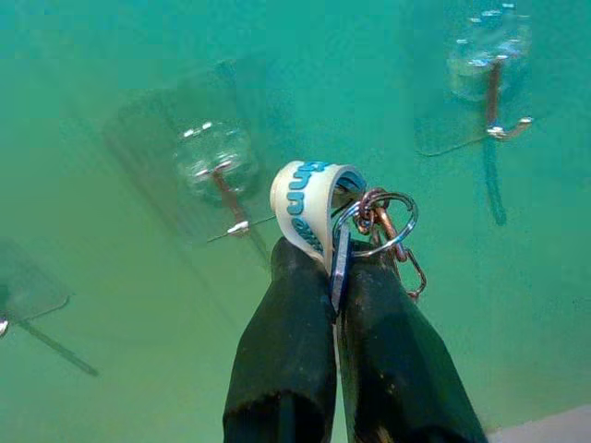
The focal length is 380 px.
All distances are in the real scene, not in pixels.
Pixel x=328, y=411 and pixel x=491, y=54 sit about 4.9 inches from each other.
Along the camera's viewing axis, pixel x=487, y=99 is 5.4 inches out.
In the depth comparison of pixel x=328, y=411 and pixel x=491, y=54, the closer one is pixel x=328, y=411.
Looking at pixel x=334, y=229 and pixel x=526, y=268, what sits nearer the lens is pixel x=334, y=229.
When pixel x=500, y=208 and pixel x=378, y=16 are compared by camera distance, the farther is pixel x=500, y=208.
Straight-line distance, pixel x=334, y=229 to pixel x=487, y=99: 3.6 inches.
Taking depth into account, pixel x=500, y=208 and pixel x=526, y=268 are 2.2 inches apart.
